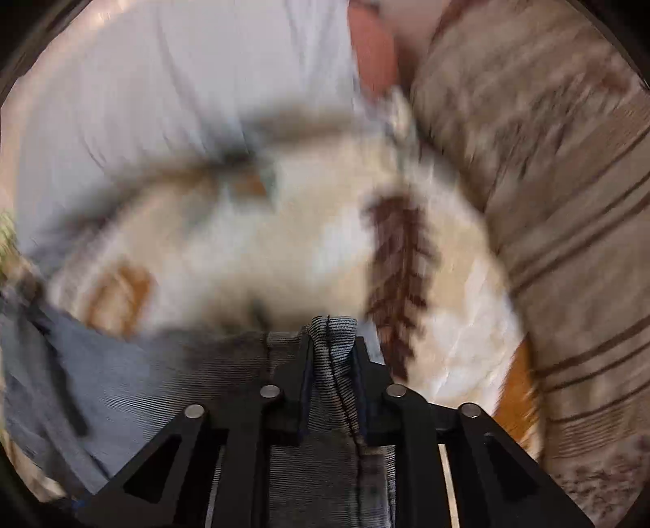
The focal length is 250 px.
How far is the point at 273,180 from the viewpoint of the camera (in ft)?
0.728

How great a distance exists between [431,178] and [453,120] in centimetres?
7.7

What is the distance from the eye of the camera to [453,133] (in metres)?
0.196

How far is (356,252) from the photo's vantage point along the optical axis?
6.97 inches

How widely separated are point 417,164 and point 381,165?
0.035 metres

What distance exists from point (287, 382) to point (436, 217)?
0.170 metres

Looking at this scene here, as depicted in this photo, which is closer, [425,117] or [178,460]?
[178,460]

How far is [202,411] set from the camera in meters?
0.061

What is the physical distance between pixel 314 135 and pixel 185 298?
7.80 inches

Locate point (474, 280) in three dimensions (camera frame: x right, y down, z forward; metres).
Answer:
(0.105, 0.002, 0.159)

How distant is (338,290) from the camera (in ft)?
0.541

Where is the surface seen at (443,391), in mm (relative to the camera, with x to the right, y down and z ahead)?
(69, 68, 128)

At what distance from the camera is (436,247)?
0.174 m

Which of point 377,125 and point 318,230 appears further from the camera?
point 377,125

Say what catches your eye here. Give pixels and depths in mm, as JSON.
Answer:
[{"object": "pants", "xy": [333, 332], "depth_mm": 114}]

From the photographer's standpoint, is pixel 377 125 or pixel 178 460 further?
pixel 377 125

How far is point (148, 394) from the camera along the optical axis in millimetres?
111

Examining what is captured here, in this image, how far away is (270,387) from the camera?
75 millimetres
